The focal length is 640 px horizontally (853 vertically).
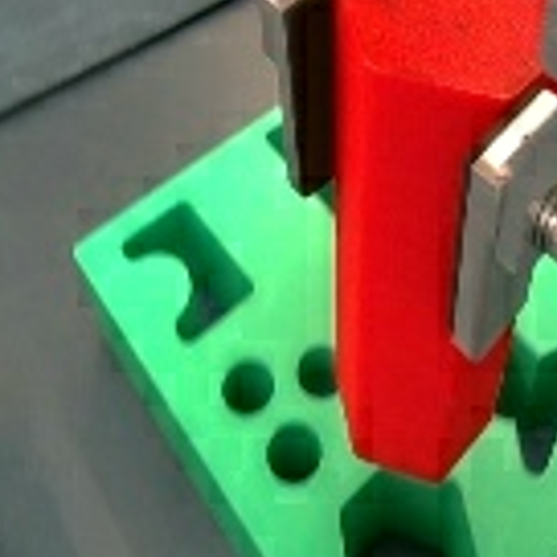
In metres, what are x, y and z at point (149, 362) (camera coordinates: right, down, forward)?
(-0.054, 0.027, 0.280)

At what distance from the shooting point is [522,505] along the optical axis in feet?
0.751

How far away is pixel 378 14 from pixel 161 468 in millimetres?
220

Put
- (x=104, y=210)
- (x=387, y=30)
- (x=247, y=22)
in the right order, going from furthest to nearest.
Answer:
1. (x=247, y=22)
2. (x=104, y=210)
3. (x=387, y=30)

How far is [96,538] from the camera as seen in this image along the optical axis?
29.3 centimetres

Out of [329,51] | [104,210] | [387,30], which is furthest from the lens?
[104,210]

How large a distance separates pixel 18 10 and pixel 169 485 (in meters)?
0.281

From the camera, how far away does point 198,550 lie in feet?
0.936

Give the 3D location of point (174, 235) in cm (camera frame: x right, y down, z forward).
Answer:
(-5.2, -1.5, 33.6)

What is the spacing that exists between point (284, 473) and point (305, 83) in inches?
6.09

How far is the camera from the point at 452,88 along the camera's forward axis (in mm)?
119

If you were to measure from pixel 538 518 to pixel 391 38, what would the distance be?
0.527 ft

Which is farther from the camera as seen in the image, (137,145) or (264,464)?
(137,145)

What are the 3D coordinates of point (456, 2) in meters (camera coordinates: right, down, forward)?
(0.037, -0.043, 0.134)

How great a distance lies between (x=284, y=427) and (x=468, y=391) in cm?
11.0

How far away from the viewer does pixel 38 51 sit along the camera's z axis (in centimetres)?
46.2

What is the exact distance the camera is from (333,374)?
288mm

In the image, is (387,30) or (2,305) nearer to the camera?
(387,30)

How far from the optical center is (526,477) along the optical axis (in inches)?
9.26

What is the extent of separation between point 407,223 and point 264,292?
0.530ft

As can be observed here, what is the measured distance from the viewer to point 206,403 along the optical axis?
10.49 inches

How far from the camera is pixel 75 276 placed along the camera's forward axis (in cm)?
37.8

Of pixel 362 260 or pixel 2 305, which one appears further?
pixel 2 305
